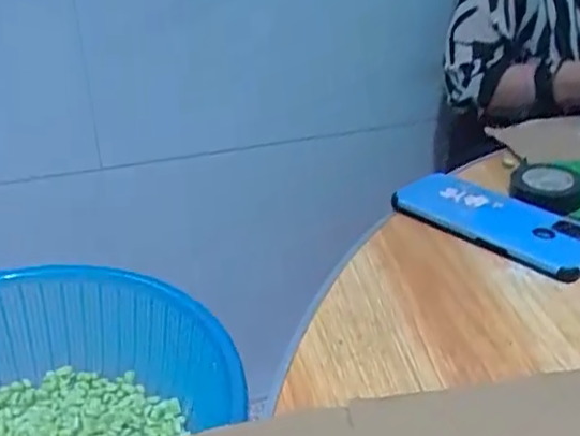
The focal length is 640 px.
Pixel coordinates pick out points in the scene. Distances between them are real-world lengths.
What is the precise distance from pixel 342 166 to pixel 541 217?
0.650 m

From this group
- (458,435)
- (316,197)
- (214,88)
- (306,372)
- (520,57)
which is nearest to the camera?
(458,435)

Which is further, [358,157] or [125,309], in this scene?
[358,157]

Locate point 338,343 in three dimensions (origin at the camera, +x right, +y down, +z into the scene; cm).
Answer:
(3.1, 8.0, 41.3)

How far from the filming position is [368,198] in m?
1.228

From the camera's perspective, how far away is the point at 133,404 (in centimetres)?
68.4

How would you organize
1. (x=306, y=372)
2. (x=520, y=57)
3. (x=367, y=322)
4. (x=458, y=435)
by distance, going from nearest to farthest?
(x=458, y=435), (x=306, y=372), (x=367, y=322), (x=520, y=57)

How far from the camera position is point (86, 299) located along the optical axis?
68.9 centimetres

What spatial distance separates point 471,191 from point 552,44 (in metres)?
0.452

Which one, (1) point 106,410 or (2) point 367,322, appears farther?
(1) point 106,410

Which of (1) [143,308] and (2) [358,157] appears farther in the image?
(2) [358,157]

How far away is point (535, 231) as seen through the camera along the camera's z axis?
507 millimetres

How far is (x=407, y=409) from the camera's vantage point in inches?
13.90

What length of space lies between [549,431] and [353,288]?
16.3cm

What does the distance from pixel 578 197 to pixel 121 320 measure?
0.468 metres

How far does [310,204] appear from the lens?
45.27 inches

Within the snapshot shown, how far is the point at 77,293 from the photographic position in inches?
27.00

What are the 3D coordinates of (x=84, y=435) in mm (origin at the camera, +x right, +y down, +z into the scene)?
(-188, 198, 585)

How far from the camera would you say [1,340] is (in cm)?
68.6

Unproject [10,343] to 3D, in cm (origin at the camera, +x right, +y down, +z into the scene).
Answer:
(-30.2, 13.5, 69.1)

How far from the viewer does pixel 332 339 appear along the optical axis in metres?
0.415

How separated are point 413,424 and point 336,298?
12.8 cm

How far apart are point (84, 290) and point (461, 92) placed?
58.3 cm
